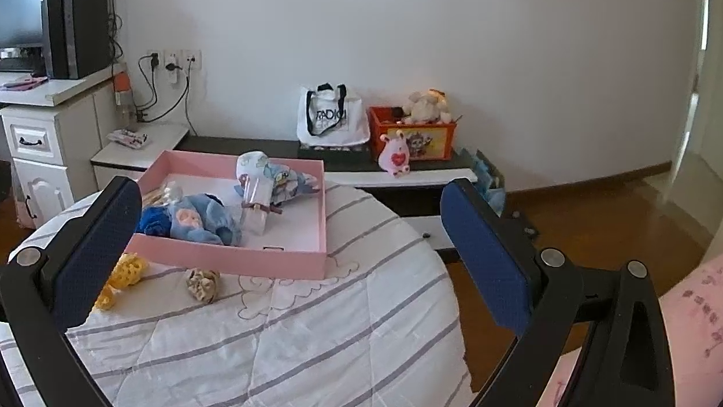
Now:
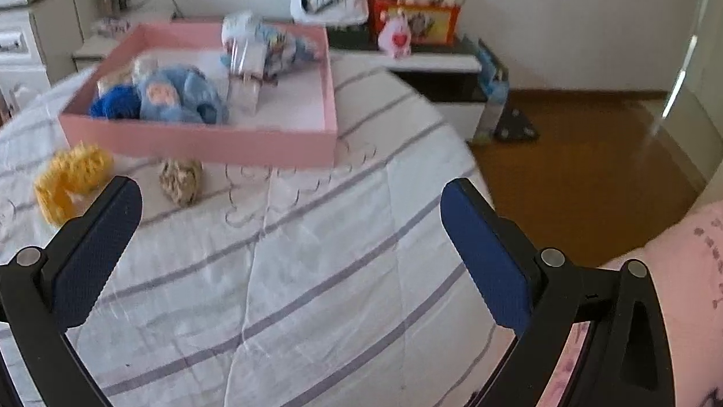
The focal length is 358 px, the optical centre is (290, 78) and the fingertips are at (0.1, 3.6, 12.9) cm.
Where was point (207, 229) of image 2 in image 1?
[223, 321]
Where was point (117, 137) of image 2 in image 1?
[152, 249]
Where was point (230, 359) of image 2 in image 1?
out of view
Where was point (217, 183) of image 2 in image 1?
[232, 289]
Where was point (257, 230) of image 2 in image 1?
[262, 323]
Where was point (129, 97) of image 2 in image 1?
[162, 218]
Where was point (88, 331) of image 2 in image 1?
[126, 389]
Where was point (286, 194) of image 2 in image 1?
[285, 298]
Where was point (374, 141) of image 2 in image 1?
[358, 258]
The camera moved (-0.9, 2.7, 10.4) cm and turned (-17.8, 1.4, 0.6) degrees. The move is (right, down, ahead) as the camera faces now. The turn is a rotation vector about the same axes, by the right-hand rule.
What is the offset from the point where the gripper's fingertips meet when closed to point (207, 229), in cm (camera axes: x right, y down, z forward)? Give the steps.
Same point in image 1: (223, 321)
Lens distortion: too large to triangulate
Estimated depth ≈ 26.8 cm
Right of the camera ≈ -6.8 cm
Down from the camera ≈ 12.3 cm
Offset = (right, down, depth) − fingertips = (-6.8, 12.3, 26.8) − (0.1, 3.6, 12.9) = (-6.9, 8.7, 13.9) cm
Between the fingers? no
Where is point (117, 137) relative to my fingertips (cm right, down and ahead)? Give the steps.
Same point in image 1: (152, 249)
Lens distortion: too large to triangulate
Estimated depth ≈ 32.2 cm
Right of the camera ≈ -17.2 cm
Down from the camera ≈ 5.9 cm
Offset = (right, down, depth) − fingertips = (-17.2, 5.9, 32.2) − (0.1, 3.6, 12.9) = (-17.3, 2.3, 19.3) cm
Between the fingers? no
